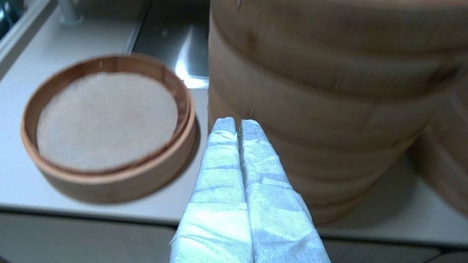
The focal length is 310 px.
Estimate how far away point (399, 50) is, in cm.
20.9
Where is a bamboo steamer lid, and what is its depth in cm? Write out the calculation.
Pixel: (93, 180)
Edges: (20, 134), (194, 124)
Size in pixels = sqrt((194 - 20)^2 + (134 - 124)^2) = 174 px
Physical size ≈ 25.0 cm
Depth = focal length * physical size / size in pixels = 310 * 25.0 / 174 = 44.5 cm
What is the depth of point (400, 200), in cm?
46.0
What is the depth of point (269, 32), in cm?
23.3
